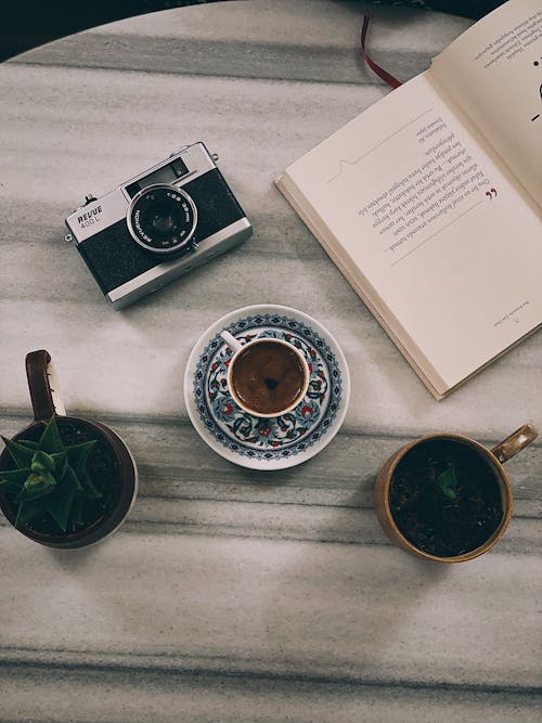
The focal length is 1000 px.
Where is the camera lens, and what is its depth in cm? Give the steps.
Pixel: (163, 219)
Opposite edges: (138, 193), (190, 246)
Apparent span = √((190 − 138)² + (246 − 193)²) = 74 px
True span ≈ 5.0 cm
Distance = focal length × true span ÷ apparent span = 1000 × 5.0 ÷ 74 = 67.6 cm
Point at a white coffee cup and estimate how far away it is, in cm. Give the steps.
Pixel: (262, 375)
Opposite edges: (220, 335), (298, 402)
Apparent span = √((298 − 220)² + (402 − 335)²) = 103 px
True span ≈ 7.0 cm
Distance = focal length × true span ÷ apparent span = 1000 × 7.0 ÷ 103 = 68.0 cm
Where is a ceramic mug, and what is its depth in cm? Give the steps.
Pixel: (487, 461)
Opposite edges: (381, 524), (537, 435)
Apparent span = √((537 − 381)² + (524 − 435)²) = 180 px
True span ≈ 11.6 cm
Distance = focal length × true span ÷ apparent span = 1000 × 11.6 ÷ 180 = 64.4 cm
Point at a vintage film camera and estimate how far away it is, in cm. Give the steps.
Pixel: (157, 227)
Opposite edges: (86, 263), (229, 188)
Apparent span = √((229 − 86)² + (263 − 188)²) = 161 px
True span ≈ 11.1 cm
Distance = focal length × true span ÷ apparent span = 1000 × 11.1 ÷ 161 = 68.9 cm
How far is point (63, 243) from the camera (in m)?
0.706
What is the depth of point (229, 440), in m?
0.686
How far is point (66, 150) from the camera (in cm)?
70.7
